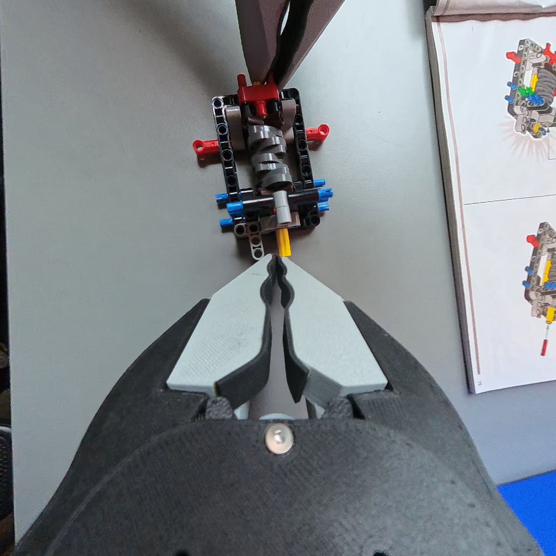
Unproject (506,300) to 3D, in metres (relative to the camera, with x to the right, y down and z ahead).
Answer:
(0.163, 0.016, 0.167)

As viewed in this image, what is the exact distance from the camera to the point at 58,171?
147mm

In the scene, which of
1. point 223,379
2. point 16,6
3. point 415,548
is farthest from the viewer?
point 16,6

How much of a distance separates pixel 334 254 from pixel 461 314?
0.10m

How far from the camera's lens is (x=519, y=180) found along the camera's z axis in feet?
0.55

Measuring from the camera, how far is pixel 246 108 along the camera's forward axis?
0.13 metres

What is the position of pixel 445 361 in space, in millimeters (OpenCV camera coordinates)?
(121, 60, 168)

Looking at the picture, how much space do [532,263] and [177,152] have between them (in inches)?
10.25

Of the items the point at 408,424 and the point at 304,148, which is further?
the point at 304,148

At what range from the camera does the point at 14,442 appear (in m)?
0.14

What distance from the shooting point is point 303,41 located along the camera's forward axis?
0.382 ft

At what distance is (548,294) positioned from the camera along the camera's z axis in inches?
6.69

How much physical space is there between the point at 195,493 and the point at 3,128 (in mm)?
227

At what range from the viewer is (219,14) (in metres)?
0.15

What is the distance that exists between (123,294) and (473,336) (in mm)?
241

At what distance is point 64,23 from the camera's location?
0.481 feet

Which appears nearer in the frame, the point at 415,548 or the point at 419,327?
the point at 415,548

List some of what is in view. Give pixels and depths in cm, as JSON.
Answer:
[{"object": "open instruction booklet", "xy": [487, 192], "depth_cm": 16.5}, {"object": "yellow axle", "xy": [283, 245], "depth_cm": 14.1}]
